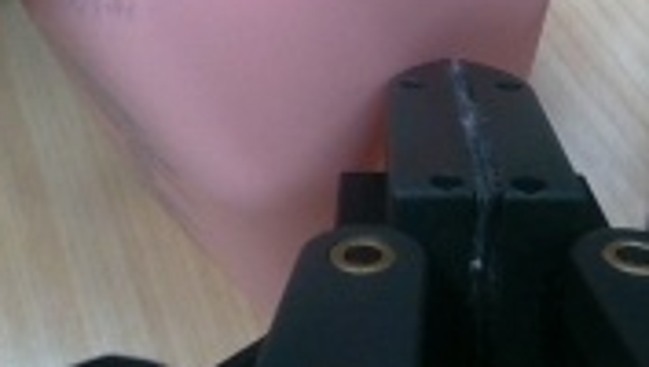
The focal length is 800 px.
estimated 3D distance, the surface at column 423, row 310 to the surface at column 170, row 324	4 in
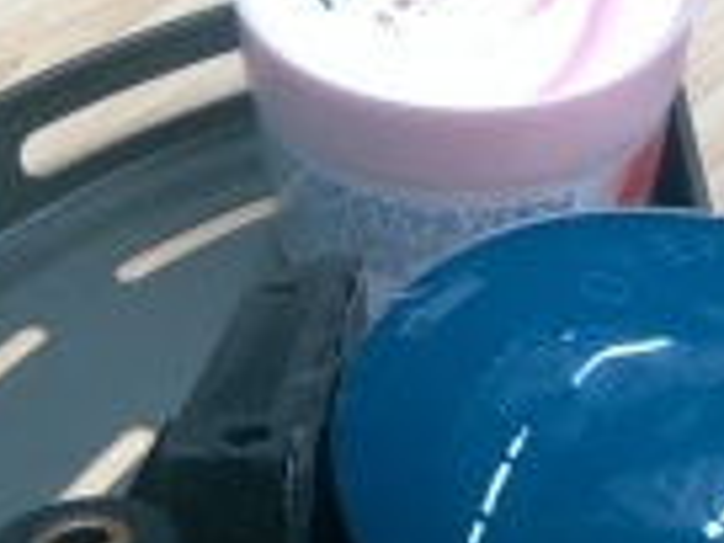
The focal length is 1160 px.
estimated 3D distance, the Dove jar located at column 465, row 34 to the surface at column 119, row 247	4 in
